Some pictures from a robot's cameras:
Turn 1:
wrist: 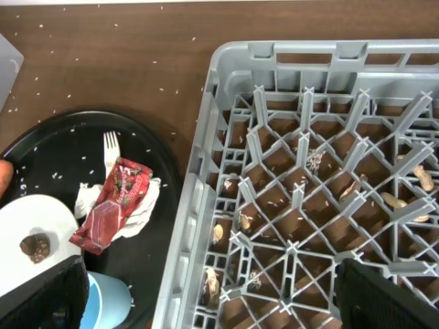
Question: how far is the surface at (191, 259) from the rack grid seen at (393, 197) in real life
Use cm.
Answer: 23.0 cm

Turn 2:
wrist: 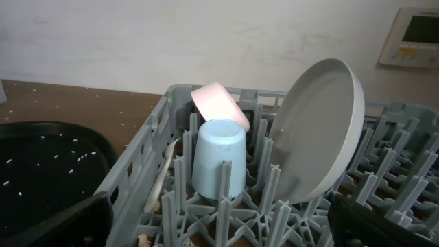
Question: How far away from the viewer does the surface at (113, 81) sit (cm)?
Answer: 64.4 cm

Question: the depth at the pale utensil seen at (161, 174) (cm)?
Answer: 31.4 cm

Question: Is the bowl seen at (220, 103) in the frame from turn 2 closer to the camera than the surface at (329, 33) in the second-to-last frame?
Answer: Yes

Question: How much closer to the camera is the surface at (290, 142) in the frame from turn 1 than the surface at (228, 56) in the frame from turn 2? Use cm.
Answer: 18.5 cm

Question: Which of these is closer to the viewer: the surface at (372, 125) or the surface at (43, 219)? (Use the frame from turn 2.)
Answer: The surface at (43, 219)

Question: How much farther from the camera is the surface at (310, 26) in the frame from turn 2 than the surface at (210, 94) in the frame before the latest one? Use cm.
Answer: 19.1 cm

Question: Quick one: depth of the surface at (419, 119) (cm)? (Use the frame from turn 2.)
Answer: 41.9 cm

